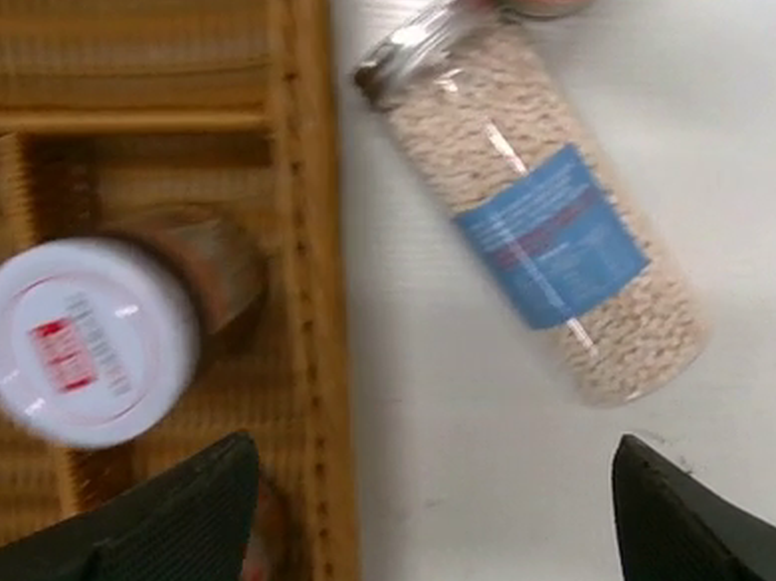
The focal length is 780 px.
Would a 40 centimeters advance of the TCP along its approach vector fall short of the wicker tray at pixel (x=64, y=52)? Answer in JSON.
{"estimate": false}

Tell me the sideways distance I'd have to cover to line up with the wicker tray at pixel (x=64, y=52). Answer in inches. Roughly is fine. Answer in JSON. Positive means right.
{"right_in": -6}

